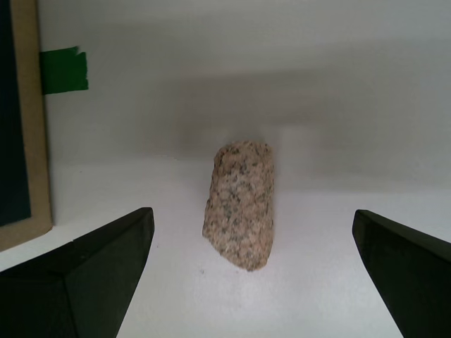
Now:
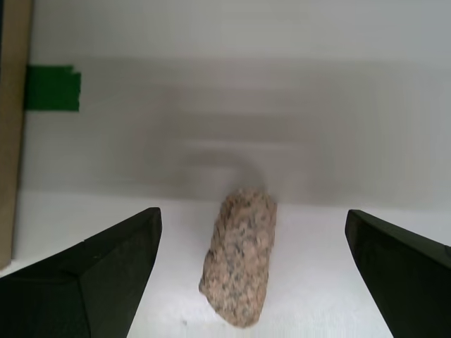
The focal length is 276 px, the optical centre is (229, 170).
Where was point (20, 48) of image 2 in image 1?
[31, 36]
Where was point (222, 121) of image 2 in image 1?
[217, 80]
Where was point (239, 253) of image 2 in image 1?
[235, 198]
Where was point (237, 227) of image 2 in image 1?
[229, 174]
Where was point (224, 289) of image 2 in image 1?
[224, 233]
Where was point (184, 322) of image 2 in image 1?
[202, 271]
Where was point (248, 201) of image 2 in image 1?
[237, 148]
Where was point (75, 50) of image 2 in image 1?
[78, 31]
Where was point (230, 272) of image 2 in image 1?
[228, 217]
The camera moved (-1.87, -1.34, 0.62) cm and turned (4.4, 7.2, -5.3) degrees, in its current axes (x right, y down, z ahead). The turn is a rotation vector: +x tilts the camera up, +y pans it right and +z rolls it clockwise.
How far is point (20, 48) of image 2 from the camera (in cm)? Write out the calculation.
Match in image 1: (31, 36)
Lens distortion: small
Without the rotation = (31, 36) rotated by (-4.4, -7.2, 5.3) degrees = (-4, 29)
Disparity in x = -4 - 20 = -24 px
Pixels from centre = -4 - 229 = -233 px
Depth = (focal length × move right - pixels from centre × move ahead) / disparity = (276 × (-1.87) - (-233) × 0.62) / (-24) = (-516.12 - (-144.46)) / (-24) = -371.66 / (-24) = 15.5 cm
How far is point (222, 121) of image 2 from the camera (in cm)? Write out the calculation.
Match in image 1: (217, 80)
Lens distortion: small
Without the rotation = (217, 80) rotated by (-4.4, -7.2, 5.3) degrees = (190, 100)
Disparity in x = 190 - 222 = -32 px
Pixels from centre = 190 - 229 = -39 px
Depth = (focal length × move right - pixels from centre × move ahead) / disparity = (276 × (-1.87) - (-39) × 0.62) / (-32) = (-516.12 - (-24.18)) / (-32) = -491.94 / (-32) = 15.4 cm
